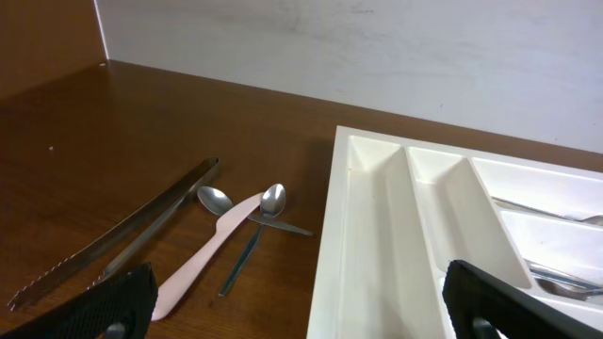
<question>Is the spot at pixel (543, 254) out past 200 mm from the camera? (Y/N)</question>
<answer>Y.</answer>
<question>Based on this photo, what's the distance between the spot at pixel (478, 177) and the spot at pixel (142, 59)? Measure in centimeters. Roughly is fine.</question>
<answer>Close to 66 cm.</answer>
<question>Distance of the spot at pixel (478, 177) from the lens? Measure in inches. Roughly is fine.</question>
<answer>14 in or so.</answer>
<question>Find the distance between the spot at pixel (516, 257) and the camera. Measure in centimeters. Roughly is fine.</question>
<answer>Estimated at 27 cm.</answer>
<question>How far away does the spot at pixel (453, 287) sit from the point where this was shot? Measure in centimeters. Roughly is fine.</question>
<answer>About 9 cm.</answer>
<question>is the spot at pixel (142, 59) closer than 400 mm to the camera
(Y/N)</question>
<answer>N.</answer>
